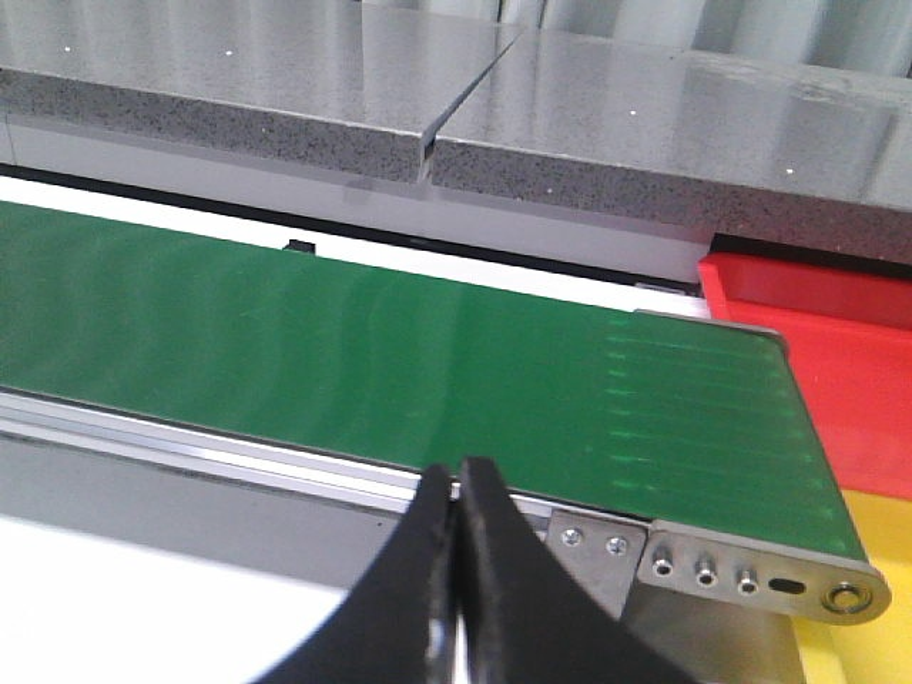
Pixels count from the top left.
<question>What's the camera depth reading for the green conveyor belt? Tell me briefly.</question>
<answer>Estimated at 29.6 centimeters.</answer>
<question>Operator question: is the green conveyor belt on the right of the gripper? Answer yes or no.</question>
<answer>yes</answer>
